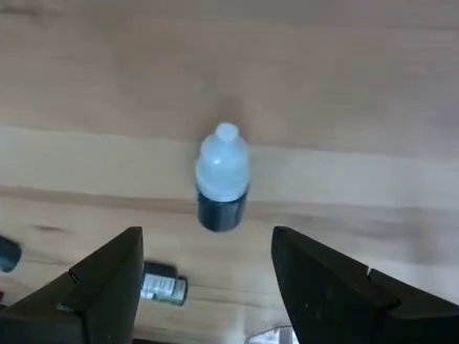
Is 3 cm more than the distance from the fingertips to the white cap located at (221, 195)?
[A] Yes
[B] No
A
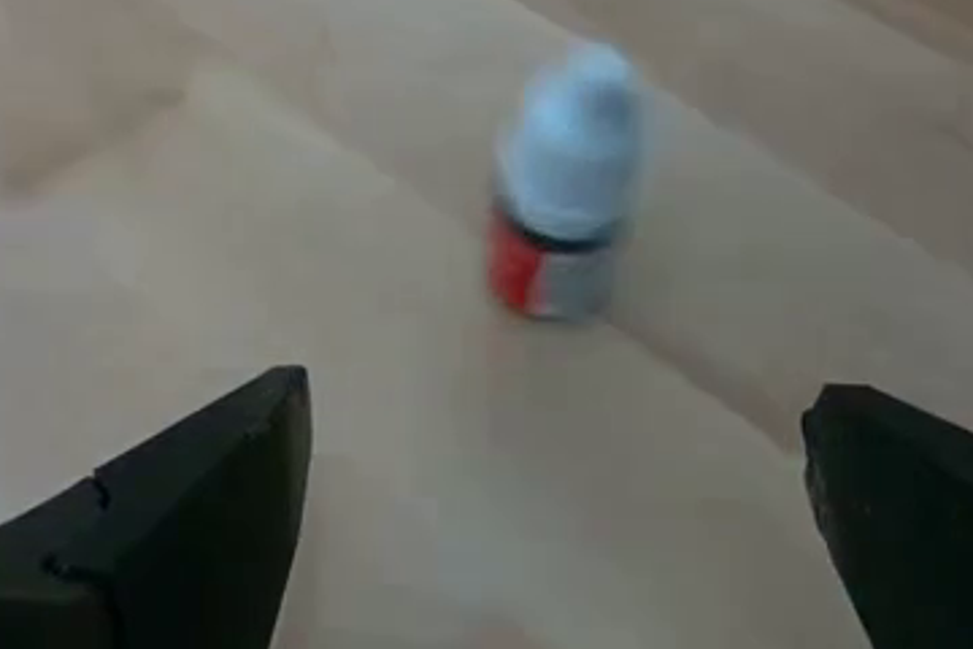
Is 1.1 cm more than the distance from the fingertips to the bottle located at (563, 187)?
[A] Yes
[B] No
B
